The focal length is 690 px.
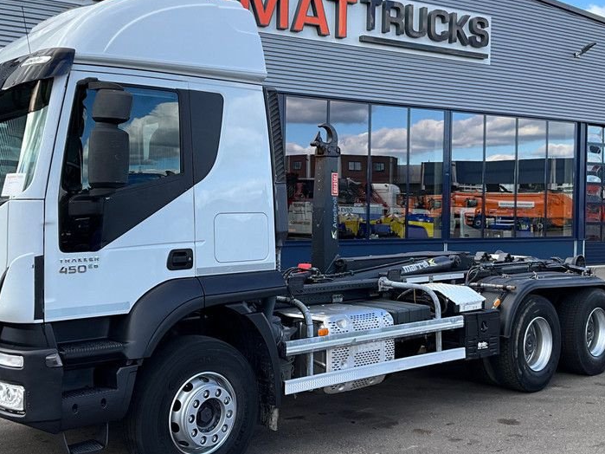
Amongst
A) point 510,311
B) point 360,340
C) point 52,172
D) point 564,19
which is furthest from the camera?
point 564,19

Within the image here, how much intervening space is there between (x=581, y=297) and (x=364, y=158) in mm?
10084

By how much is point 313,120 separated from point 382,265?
1005 cm

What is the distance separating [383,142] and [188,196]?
13786 mm

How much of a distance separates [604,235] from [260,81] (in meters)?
20.9

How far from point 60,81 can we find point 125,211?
33.5 inches

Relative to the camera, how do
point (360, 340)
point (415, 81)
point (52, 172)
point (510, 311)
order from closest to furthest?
point (52, 172), point (360, 340), point (510, 311), point (415, 81)

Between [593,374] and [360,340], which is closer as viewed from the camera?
[360,340]

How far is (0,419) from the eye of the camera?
18.8ft

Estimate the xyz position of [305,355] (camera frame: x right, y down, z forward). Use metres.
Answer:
(0.02, 0.97, 5.22)

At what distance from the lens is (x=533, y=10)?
2079 centimetres

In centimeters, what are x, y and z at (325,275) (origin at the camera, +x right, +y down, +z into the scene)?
(21, 46, 649)

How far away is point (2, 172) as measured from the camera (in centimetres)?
404

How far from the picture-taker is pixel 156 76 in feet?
14.3

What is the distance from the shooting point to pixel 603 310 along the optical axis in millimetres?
7924

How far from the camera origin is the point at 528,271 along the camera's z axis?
778 cm

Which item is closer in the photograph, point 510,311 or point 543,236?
point 510,311

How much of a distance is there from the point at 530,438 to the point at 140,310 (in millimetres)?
3289

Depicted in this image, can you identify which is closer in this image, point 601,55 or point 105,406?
point 105,406

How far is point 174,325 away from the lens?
175 inches

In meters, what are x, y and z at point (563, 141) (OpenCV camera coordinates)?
(8.03, -2.64, 22.01)

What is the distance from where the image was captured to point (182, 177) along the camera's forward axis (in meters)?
4.42

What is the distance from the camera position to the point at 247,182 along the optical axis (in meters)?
4.76
